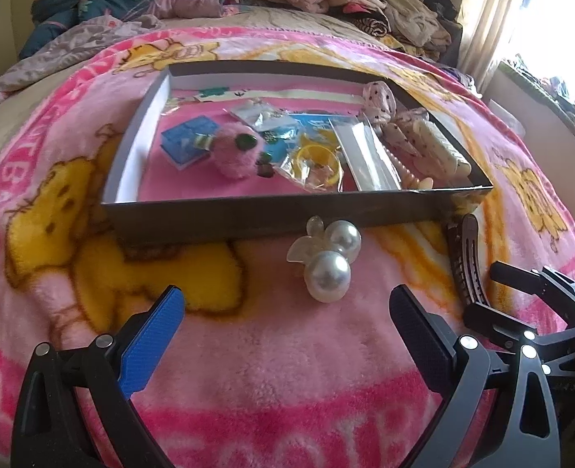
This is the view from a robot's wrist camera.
In this picture, how far from the camera is the pink cartoon blanket at (269, 369)?
1. 0.07 metres
2. 0.34 metres
3. 0.20 metres
4. 0.12 metres
4.
Which is nearer to the camera, would you say: the pink pompom at (236, 154) or the pearl hair clip at (326, 264)?
1. the pink pompom
2. the pearl hair clip
2.
Order the spot at pixel (320, 309) and the spot at pixel (167, 331) by distance to the camera: which is closest?
1. the spot at pixel (320, 309)
2. the spot at pixel (167, 331)
2.
Tell me the distance from the camera to the dark shallow box at (277, 214).
1. 0.07 metres
2. 0.03 metres
3. 0.14 metres
4. 0.02 metres
3.
Checking: how far is the spot at pixel (124, 175) from my camera right now?
1. 1.01 metres
2. 0.52 metres
3. 0.26 metres
4. 0.13 metres
4.
Check whether the distance from the camera to the spot at pixel (383, 208) is below 0.1 metres.
1. No
2. Yes
1.
How far into the scene is the spot at pixel (171, 352), counting from the camera?
1. 0.06 metres
2. 0.08 metres
3. 0.04 metres
4. 0.11 metres
4.
hey which is further back, the spot at pixel (108, 49) or the spot at pixel (243, 106)
1. the spot at pixel (243, 106)
2. the spot at pixel (108, 49)
2.
